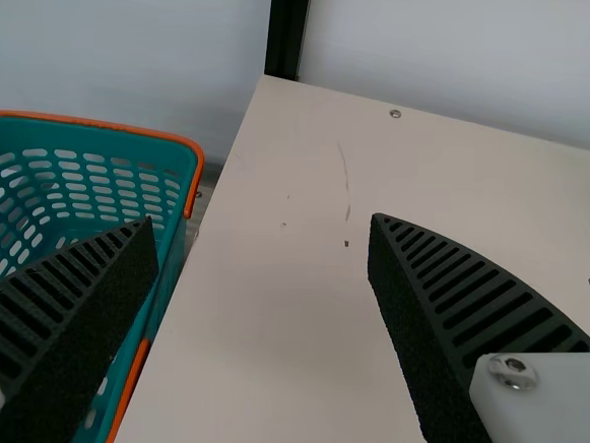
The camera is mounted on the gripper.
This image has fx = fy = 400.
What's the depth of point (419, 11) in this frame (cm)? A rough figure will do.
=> Depth: 45 cm.
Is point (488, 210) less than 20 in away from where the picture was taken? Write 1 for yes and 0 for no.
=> 1
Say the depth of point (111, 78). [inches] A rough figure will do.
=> 23 in.
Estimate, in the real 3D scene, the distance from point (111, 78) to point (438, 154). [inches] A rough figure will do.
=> Roughly 19 in.
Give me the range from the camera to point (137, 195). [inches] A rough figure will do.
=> Around 21 in.
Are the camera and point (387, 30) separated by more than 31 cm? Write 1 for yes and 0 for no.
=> 1
